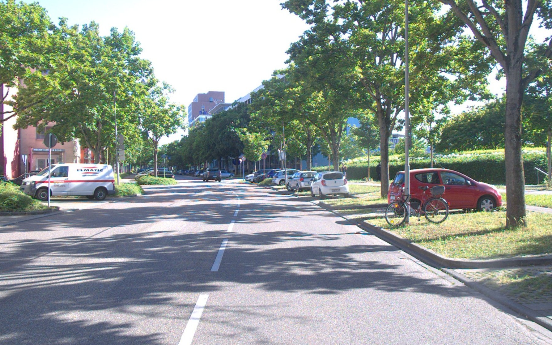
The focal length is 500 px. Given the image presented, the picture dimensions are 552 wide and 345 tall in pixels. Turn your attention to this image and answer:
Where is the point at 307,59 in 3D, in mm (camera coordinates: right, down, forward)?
(1436, -4933, 22814)

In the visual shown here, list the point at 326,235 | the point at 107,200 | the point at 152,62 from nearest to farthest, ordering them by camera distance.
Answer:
the point at 326,235, the point at 107,200, the point at 152,62

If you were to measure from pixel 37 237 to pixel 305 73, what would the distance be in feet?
41.1

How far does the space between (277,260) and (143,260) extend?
2.36m

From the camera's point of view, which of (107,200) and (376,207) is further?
(107,200)

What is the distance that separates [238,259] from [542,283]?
15.5ft

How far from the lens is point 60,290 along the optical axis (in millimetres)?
6660

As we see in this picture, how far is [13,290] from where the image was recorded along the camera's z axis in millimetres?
6723

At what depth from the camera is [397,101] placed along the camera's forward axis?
82.7 feet

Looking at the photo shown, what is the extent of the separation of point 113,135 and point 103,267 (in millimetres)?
27602

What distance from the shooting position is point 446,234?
11.2m

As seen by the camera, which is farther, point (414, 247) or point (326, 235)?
point (326, 235)

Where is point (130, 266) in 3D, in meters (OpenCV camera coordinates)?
(-2.40, 1.48, 8.23)

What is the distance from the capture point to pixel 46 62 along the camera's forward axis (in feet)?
56.1

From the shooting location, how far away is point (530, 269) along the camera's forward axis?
7.70 m

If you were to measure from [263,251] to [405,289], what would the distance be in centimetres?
355

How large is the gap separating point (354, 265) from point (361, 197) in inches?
687

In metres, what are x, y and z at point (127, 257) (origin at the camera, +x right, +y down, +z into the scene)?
(-2.72, 1.49, 9.13)

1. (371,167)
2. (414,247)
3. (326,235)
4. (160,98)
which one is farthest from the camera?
(160,98)

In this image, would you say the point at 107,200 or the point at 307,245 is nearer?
the point at 307,245

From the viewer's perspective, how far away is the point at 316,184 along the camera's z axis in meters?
29.0

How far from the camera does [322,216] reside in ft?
56.8

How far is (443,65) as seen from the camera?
1893 centimetres
